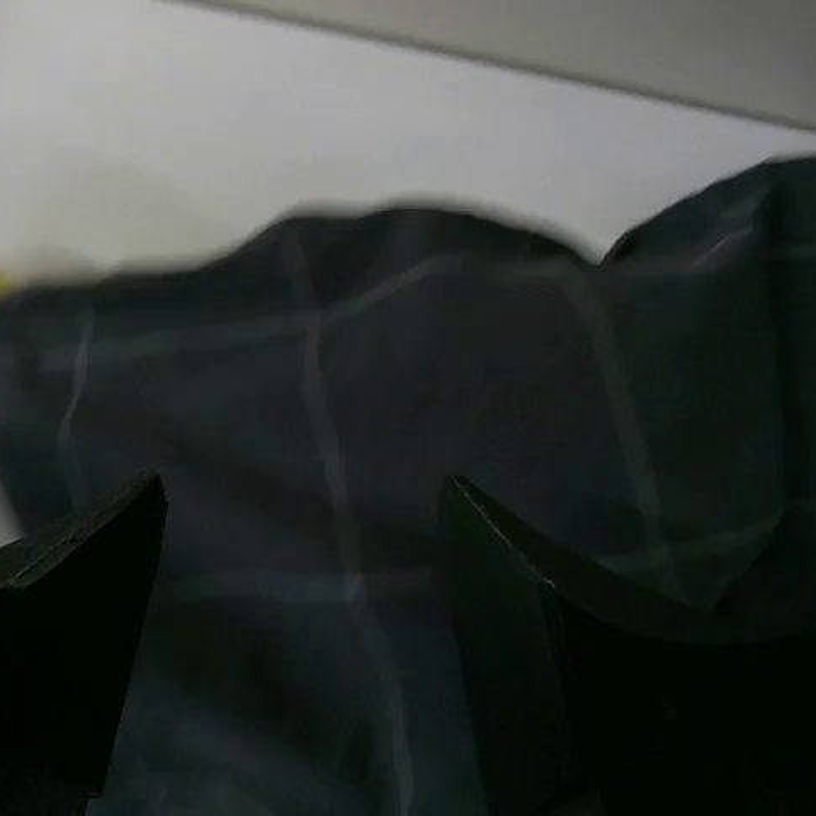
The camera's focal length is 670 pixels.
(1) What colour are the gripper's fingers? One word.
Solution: Black
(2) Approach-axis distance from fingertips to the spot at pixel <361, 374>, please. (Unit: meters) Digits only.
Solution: 0.110
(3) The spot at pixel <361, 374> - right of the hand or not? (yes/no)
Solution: Yes
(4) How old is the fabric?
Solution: The photo can't show how old the fabric is.
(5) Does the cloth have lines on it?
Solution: Yes, pale lines cross the cloth.
